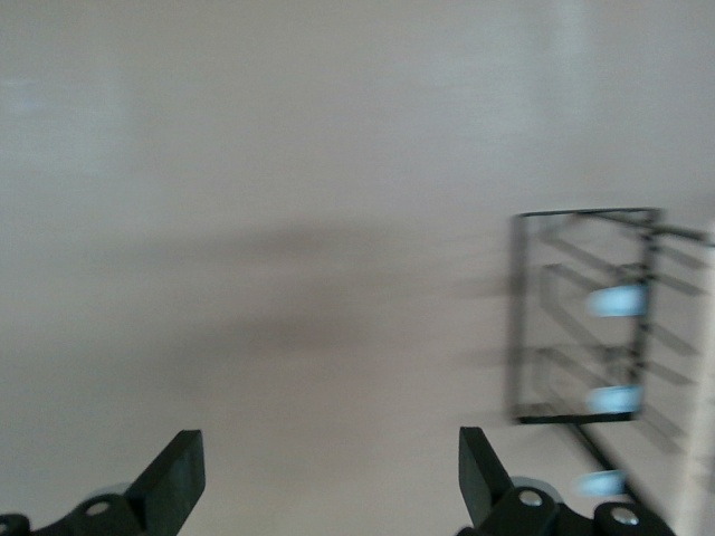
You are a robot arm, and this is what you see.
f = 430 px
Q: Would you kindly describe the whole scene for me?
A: A pale, slightly shiny surface fills most of the view, with soft reflections and faint shadows on it. A dark wire rack with light blue patches is on the right. Two black gripper fingers reach in from the bottom edge.
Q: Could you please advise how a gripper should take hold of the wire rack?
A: Grip one of its dark bars gently and lift slowly, so the thin frame doesn't bend or tip.
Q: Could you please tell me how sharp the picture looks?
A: Blurry, especially around the rack
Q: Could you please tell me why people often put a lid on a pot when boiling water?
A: A lid traps heat and steam, so the water boils faster and uses less energy.
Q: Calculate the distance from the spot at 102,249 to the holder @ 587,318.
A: 505 mm
